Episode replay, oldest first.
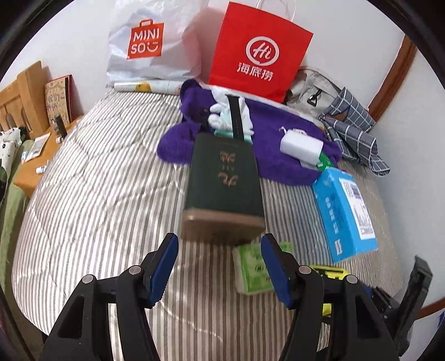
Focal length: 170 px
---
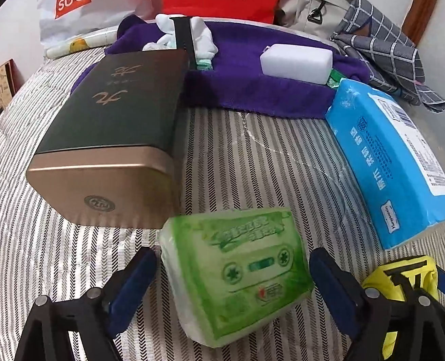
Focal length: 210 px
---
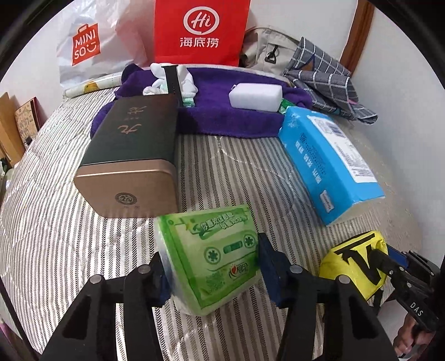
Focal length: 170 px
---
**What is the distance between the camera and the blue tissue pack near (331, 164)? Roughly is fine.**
~146 millimetres.

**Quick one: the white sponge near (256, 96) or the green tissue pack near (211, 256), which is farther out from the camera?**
The white sponge.

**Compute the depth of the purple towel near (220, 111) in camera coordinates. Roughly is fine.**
~197 millimetres.

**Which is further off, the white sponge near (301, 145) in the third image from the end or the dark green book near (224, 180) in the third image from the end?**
The white sponge.

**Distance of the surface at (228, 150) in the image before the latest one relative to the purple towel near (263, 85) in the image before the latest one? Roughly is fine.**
~70 millimetres.

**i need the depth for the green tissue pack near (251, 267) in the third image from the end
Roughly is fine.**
~166 millimetres.

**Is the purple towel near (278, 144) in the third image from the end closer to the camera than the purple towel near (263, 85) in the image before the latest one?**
No.

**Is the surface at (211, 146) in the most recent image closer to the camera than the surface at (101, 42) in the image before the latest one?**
Yes.

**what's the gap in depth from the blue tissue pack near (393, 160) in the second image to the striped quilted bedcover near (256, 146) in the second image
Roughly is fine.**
~58 millimetres.

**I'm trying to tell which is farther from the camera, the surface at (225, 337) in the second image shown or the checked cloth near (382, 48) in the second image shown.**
The checked cloth near (382, 48) in the second image shown.

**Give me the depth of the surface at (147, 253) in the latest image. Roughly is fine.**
~130 millimetres.

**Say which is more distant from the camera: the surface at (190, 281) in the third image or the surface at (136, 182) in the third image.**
The surface at (136, 182) in the third image.

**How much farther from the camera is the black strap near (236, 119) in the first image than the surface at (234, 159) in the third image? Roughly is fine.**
90 millimetres.

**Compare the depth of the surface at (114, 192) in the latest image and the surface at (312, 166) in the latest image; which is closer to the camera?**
The surface at (114, 192) in the latest image.

